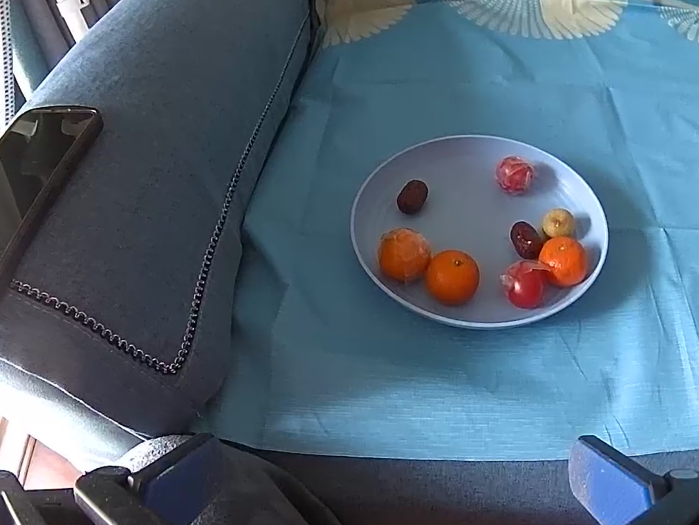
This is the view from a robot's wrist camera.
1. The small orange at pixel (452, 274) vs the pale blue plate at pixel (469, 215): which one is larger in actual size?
pale blue plate
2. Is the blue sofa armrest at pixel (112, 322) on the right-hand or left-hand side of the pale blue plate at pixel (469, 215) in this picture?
left
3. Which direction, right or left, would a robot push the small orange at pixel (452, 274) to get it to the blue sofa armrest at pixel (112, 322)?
left
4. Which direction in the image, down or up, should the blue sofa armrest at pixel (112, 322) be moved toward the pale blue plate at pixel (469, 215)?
up
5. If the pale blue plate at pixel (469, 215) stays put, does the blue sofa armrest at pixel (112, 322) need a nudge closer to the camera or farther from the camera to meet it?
farther
